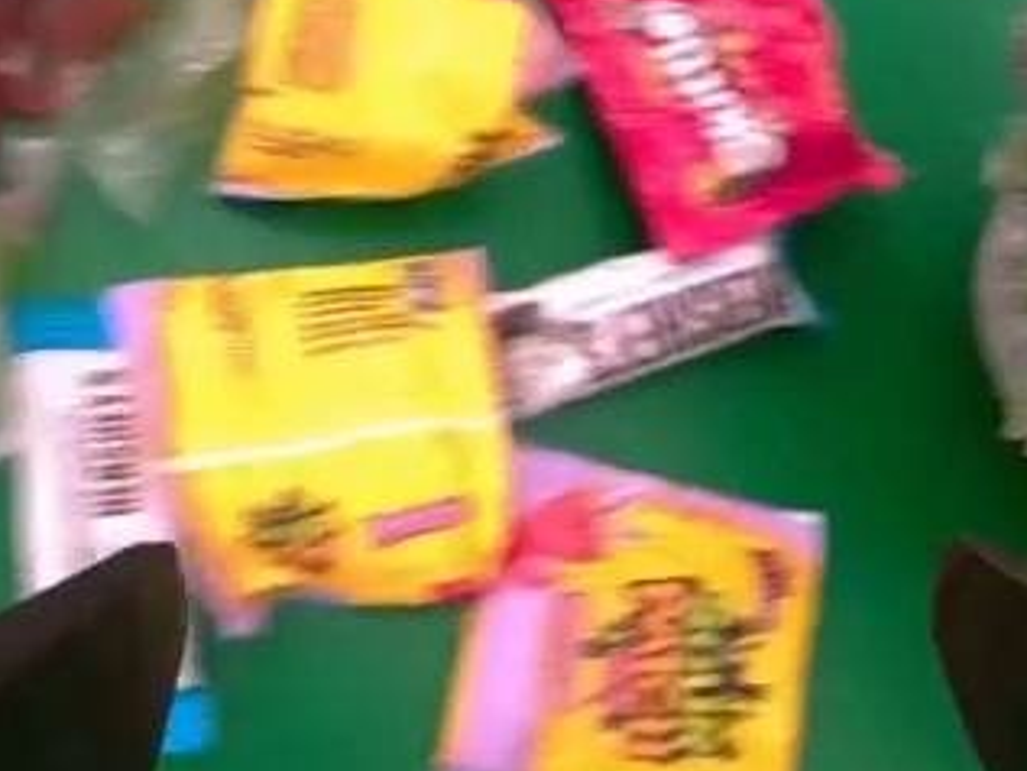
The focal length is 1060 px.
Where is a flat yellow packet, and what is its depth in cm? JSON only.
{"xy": [315, 432], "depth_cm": 21.6}
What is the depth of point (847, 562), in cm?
24.6
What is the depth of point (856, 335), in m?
0.259
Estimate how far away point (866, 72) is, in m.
0.274
